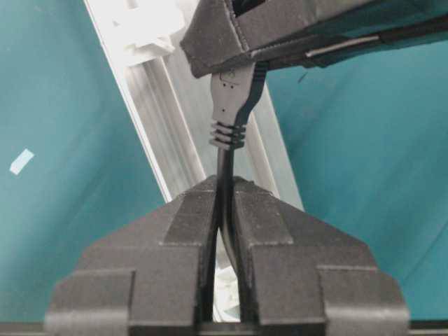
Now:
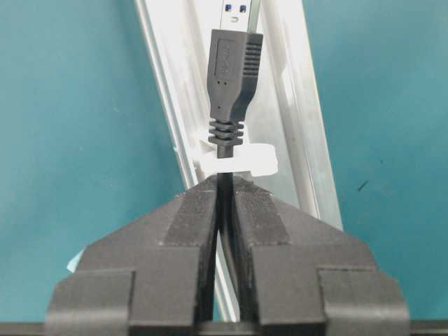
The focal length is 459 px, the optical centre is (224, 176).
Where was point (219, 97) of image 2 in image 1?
moved
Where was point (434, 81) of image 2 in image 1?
out of view
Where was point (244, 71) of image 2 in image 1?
moved
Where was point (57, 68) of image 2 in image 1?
out of view
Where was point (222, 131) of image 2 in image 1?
moved
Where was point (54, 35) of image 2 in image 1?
out of view
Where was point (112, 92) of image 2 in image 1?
out of view
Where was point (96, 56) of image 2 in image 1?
out of view
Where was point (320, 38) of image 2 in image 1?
out of view
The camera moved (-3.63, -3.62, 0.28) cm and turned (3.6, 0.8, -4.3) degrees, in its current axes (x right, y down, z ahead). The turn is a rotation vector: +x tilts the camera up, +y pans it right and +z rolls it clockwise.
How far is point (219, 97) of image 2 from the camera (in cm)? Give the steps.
Same point in image 1: it moved, so can't triangulate
Depth by eye ≈ 14.5 cm
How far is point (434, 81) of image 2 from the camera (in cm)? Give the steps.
Same point in image 1: out of view, so can't triangulate
Depth by eye ≈ 23.7 cm
